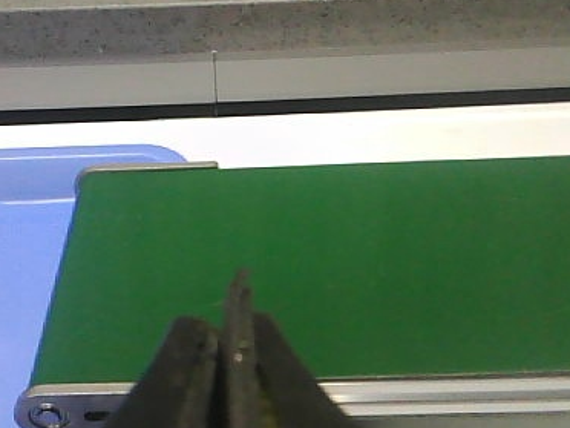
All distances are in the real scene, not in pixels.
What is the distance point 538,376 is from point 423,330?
0.152ft

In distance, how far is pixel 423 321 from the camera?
0.330m

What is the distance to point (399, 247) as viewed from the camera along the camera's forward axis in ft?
1.205

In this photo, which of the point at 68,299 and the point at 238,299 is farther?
the point at 68,299

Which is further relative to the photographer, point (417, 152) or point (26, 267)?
point (417, 152)

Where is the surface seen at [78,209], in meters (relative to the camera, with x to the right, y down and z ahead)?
(-0.108, -0.002, 0.388)

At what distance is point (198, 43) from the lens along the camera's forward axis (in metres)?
0.556

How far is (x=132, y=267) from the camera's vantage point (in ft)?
1.165

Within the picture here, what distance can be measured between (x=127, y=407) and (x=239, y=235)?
28.6 cm

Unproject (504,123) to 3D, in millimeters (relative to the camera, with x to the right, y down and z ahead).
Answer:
(165, -69, 585)

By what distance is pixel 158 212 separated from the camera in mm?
387

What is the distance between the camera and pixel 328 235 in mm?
374

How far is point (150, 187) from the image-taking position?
404 mm

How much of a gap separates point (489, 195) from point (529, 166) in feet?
0.119

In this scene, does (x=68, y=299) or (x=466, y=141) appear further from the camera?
(x=466, y=141)

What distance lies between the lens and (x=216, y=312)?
0.333 metres

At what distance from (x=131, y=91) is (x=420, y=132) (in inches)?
8.87

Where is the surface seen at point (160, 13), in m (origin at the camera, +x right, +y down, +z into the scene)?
(-0.091, -0.146, 0.537)

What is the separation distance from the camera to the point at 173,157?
490 mm

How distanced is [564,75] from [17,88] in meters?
0.421

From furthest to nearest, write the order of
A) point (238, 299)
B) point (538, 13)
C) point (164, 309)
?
point (538, 13), point (164, 309), point (238, 299)

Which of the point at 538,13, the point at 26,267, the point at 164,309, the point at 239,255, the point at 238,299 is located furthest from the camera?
the point at 538,13

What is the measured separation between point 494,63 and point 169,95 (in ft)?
0.816
